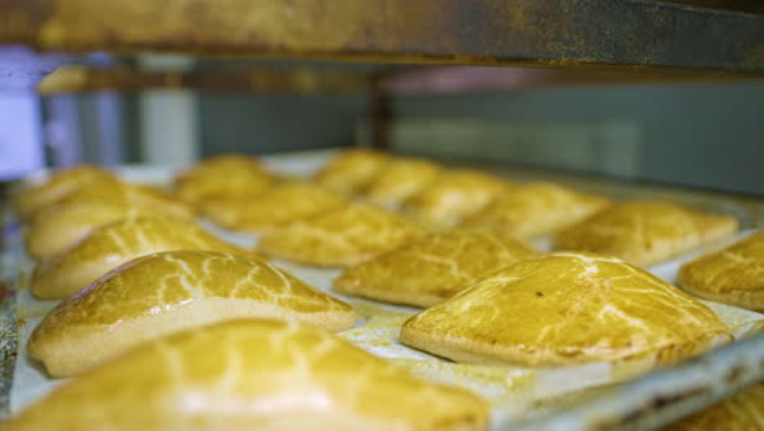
What is the length of the golden baked empanada near column 175, row 304 at its widest or tallest, whichever is longer?
1) 13.0 cm
2) 28.5 cm
=> 1)
Can you tell how far the golden baked empanada near column 175, row 304 is from the camera?
1) 61.9 cm
2) 91.1 cm
3) 133.9 cm
4) 42.1 cm
=> 4)
